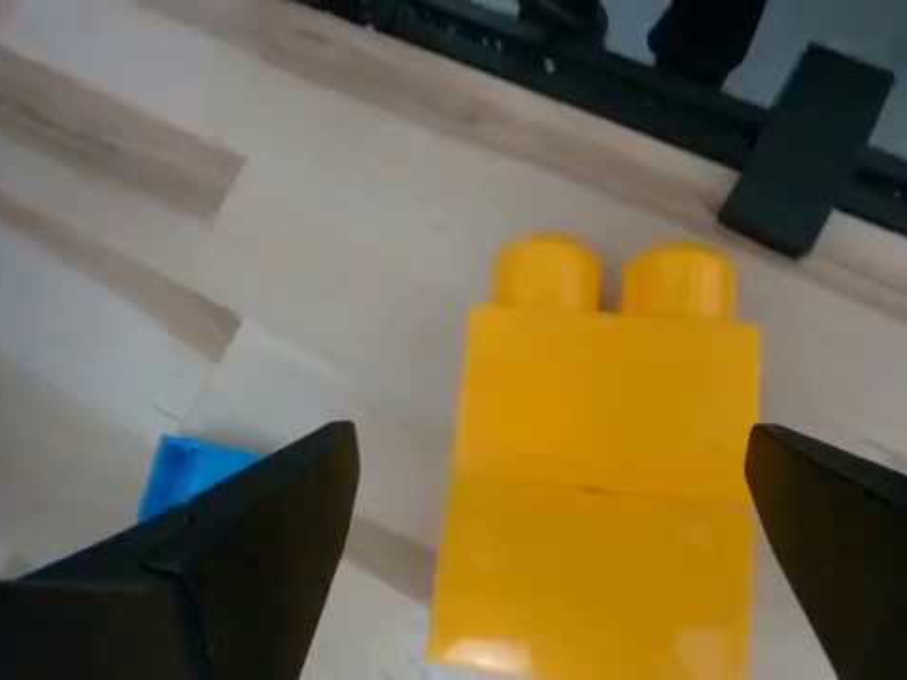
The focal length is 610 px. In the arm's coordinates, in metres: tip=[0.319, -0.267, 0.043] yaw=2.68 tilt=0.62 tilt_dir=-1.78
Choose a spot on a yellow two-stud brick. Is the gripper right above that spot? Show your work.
Yellow two-stud brick: at (599, 480)
Where the gripper would land: (571, 461)
Gap right in the picture ~ 0.006 m
Gap up in the picture ~ -0.004 m
Picture right, in the arm's axes = (cos(yaw), sin(yaw)) = (cos(2.68), sin(2.68)) = (-0.895, 0.445)
Picture up, in the arm's axes = (-sin(yaw), cos(yaw)) = (-0.445, -0.895)
Move = gap right * picture right + gap up * picture up = 0.006 * (-0.895, 0.445) + (-0.004) * (-0.445, -0.895) = (-0.004, 0.006) m
Target = tip + move = (0.319, -0.267) + (-0.004, 0.006) = (0.315, -0.261) m
Length of the move = sqrt((-0.004)**2 + 0.006**2) = 0.007 m
Lined up (within 0.02 m)? 0.007 < 0.02, so yes
